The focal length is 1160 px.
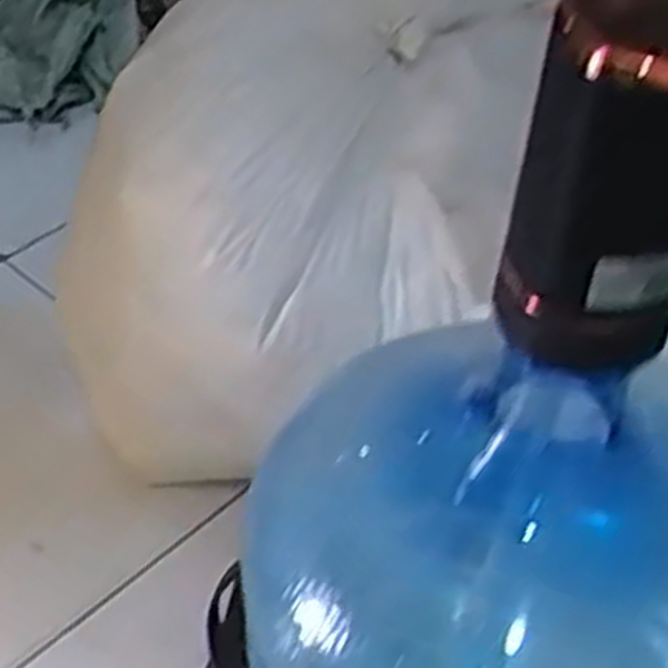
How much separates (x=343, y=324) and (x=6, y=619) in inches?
18.95

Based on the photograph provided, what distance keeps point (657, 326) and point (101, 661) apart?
59.2 cm

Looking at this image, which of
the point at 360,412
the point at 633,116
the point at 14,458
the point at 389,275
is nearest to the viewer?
the point at 633,116

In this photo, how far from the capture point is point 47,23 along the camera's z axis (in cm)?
130.2

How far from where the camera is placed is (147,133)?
824 millimetres

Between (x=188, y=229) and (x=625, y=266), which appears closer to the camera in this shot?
(x=625, y=266)

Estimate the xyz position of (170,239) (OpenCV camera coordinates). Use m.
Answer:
(-0.109, -0.063, 0.772)

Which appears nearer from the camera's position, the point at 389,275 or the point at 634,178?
the point at 634,178

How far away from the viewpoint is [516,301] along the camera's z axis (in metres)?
0.449

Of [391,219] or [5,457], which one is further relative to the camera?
[5,457]

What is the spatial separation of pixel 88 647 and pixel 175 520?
0.131 meters

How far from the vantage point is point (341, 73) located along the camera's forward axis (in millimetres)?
841

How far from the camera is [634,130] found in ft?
1.231

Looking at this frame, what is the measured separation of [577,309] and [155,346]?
1.486 ft

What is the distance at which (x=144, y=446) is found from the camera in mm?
937

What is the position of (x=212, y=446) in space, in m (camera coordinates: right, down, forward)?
(-0.092, 0.085, 0.876)

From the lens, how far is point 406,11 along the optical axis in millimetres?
831

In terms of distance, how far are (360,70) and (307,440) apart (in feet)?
0.876

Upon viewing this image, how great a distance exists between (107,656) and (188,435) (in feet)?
0.593

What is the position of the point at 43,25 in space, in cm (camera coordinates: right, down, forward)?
(-32.8, -34.9, 130.7)

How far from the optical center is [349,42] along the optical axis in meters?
0.848

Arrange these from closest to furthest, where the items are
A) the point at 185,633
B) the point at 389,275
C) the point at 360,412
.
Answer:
the point at 360,412 < the point at 389,275 < the point at 185,633

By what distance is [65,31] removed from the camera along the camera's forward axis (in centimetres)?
132.7
